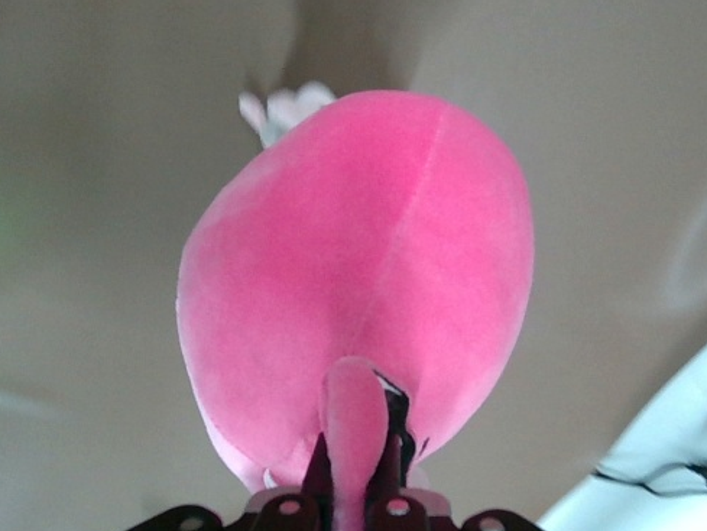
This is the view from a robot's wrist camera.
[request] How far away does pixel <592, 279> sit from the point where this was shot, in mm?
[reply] 629 mm
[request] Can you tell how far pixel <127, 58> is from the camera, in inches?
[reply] 22.1 in
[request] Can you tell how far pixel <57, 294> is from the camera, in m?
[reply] 0.763 m
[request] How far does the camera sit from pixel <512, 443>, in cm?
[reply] 81.5 cm
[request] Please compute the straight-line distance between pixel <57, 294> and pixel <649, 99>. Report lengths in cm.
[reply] 73.9 cm
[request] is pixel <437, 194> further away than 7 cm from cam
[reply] yes
